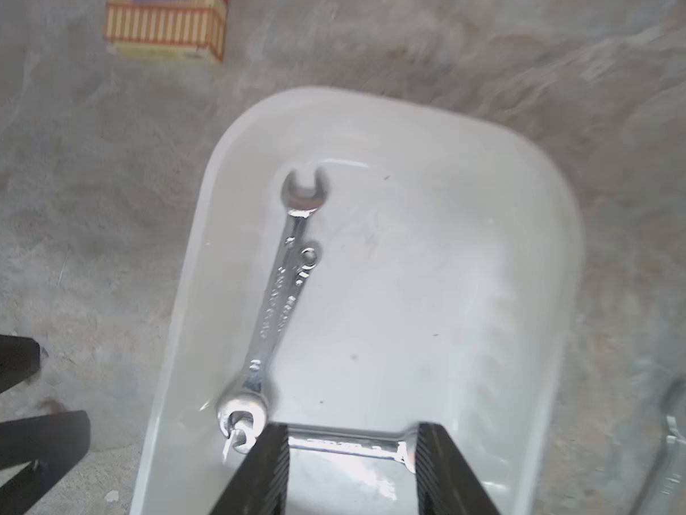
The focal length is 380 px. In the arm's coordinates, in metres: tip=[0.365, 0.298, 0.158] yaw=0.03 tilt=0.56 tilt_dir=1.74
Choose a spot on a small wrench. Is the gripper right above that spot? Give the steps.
Small wrench: at (244, 400)
Spot straight below the gripper: (378, 327)
Offset right in the image ≈ -0.080 m
Offset up in the image ≈ -0.043 m
Image right, in the arm's axes = (cos(yaw), sin(yaw)) = (cos(0.03), sin(0.03)) = (1.000, 0.030)
Image up, in the arm's axes = (-sin(yaw), cos(yaw)) = (-0.030, 1.000)
Move = offset right × image right + offset up × image up = -0.080 × (1.000, 0.030) + (-0.043) × (-0.030, 1.000) = (-0.079, -0.045) m
Goal = tip + move = (0.365, 0.298) + (-0.079, -0.045) = (0.286, 0.253) m
Distance to move = √((-0.079)² + (-0.045)²) = 0.091 m
Lined up (within 0.02 m)? 0.091 ≥ 0.02, so no
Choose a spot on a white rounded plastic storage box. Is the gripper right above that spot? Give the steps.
White rounded plastic storage box: at (426, 332)
Spot straight below the gripper: (378, 327)
Offset right in the image ≈ 0.029 m
Offset up in the image ≈ -0.002 m
Image right, in the arm's axes = (cos(yaw), sin(yaw)) = (cos(0.03), sin(0.03)) = (1.000, 0.030)
Image up, in the arm's axes = (-sin(yaw), cos(yaw)) = (-0.030, 1.000)
Move = offset right × image right + offset up × image up = 0.029 × (1.000, 0.030) + (-0.002) × (-0.030, 1.000) = (0.029, -0.001) m
Goal = tip + move = (0.365, 0.298) + (0.029, -0.001) = (0.394, 0.297) m
Distance to move = √(0.029² + (-0.001)²) = 0.029 m
Lined up (within 0.02 m)? 0.029 ≥ 0.02, so no
